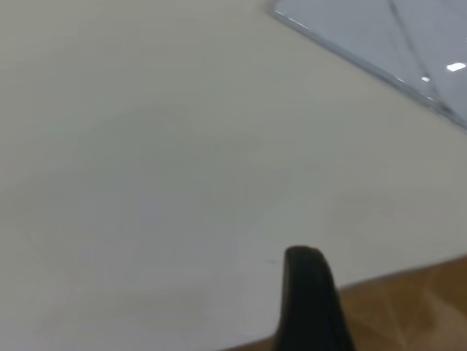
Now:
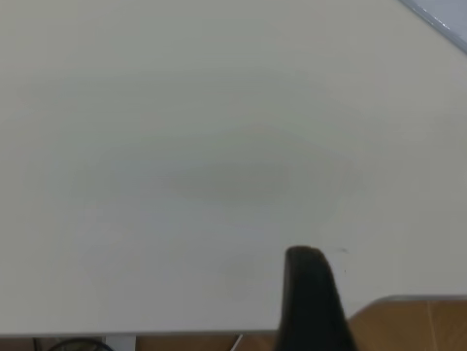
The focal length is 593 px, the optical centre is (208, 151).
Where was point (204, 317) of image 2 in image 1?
[166, 350]
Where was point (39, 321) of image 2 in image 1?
out of view
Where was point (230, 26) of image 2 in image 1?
[135, 74]
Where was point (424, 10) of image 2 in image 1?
[303, 26]
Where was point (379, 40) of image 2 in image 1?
[269, 62]
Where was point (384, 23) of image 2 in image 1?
[271, 45]
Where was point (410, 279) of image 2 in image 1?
[332, 274]
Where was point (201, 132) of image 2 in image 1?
[129, 181]
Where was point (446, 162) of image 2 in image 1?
[344, 164]
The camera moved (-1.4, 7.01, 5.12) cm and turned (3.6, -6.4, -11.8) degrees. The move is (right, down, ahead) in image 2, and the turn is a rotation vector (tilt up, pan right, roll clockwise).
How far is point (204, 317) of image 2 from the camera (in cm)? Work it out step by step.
Same point in image 1: (166, 350)
Lens distortion: small
With the camera's turn undone = (166, 350) rotated by (-3.6, 6.4, 11.8) degrees = (187, 385)
Shift in y = 385 - 317 = 68 px
Pixels from centre = 385 - 151 = 234 px
Depth = (focal length * move down - pixels from centre * move ahead) / shift = (593 * 7.01 - 234 * 5.12) / 68 = (4156.93 - 1198.08) / 68 = 2958.85 / 68 = 43.5 cm
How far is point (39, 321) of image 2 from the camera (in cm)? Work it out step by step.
Same point in image 1: out of view, so can't triangulate
Estimated depth ~ 44.0 cm
